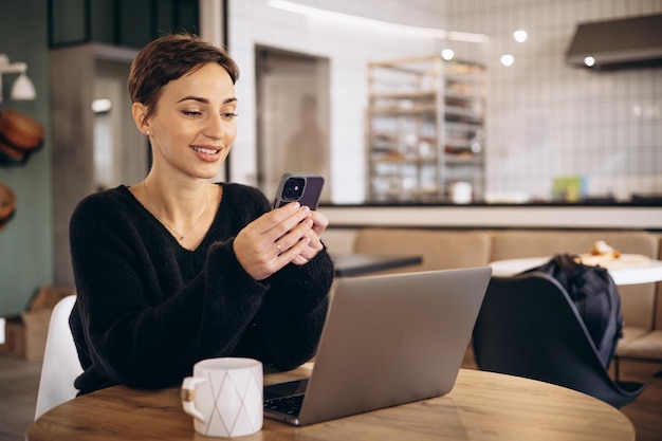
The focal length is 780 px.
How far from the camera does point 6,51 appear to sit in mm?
5410

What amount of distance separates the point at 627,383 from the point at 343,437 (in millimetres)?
1957

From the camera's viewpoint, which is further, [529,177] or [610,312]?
[529,177]

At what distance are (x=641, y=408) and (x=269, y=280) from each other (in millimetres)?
2589

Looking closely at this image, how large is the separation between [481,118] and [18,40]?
14.1ft

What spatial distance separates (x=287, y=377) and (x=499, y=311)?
3.96 ft

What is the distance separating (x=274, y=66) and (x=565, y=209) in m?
3.05

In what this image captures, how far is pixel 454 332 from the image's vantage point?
1.09 metres

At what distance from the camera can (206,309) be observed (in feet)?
3.65

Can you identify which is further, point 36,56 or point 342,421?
point 36,56

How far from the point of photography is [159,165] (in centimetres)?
141

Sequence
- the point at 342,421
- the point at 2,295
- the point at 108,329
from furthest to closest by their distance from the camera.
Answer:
the point at 2,295 → the point at 108,329 → the point at 342,421

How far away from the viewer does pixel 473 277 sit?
3.45ft

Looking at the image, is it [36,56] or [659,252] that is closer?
[659,252]

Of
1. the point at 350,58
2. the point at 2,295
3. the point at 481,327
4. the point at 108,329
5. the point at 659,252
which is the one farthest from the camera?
the point at 350,58

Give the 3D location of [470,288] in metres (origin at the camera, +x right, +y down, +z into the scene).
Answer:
(0.19, 0.09, 1.06)

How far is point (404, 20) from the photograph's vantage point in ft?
25.1

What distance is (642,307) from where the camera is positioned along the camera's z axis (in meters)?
3.72

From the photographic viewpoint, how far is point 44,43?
222 inches

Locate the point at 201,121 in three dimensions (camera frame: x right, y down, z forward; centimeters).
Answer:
(-22, -17, 134)

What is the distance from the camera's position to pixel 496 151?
25.4 feet

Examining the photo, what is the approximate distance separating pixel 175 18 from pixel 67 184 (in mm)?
1653

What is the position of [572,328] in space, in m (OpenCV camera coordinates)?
(0.69, 0.31, 2.22)
